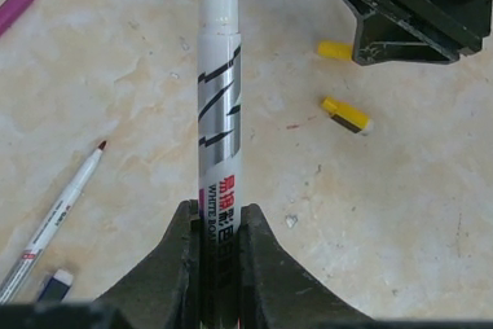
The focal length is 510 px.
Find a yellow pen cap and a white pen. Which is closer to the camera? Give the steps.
Yellow pen cap: at (348, 115), depth ≈ 36.3 cm
White pen: at (219, 38), depth ≈ 11.4 cm
Compare the depths: 11.4 < 36.3
Closer to the camera: white pen
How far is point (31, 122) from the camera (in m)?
0.331
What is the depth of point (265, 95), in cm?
36.7
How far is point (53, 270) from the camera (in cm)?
31.5
